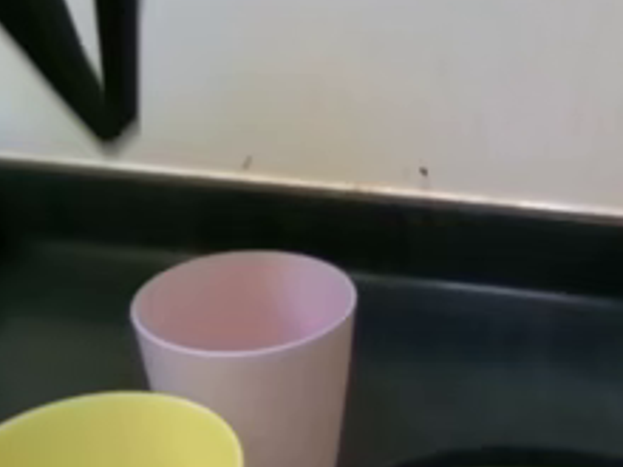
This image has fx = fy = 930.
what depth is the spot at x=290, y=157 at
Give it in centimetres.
I'd estimate 52 cm.
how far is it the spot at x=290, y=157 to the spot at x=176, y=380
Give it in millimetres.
I'd say 234 mm.
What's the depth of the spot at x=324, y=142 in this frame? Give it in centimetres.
51 cm from the camera.
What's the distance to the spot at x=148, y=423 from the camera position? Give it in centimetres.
27 cm.
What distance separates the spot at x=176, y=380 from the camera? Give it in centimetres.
I'd estimate 30 cm.
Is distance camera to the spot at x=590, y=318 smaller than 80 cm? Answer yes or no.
yes
